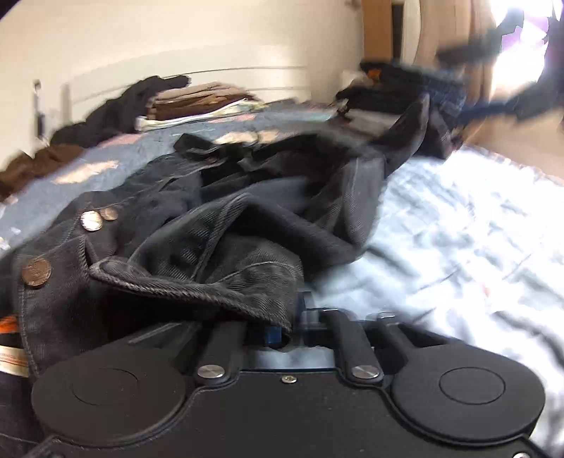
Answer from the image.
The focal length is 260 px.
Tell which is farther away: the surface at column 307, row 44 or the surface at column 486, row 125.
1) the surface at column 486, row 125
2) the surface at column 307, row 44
2)
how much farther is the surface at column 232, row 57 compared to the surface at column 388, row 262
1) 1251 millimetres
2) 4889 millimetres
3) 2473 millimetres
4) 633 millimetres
1)
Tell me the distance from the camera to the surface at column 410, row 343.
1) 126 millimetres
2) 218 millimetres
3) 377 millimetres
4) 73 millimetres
4)
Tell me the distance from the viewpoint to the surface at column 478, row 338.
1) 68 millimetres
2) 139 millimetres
2)
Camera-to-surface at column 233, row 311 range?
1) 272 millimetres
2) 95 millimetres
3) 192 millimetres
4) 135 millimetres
2)
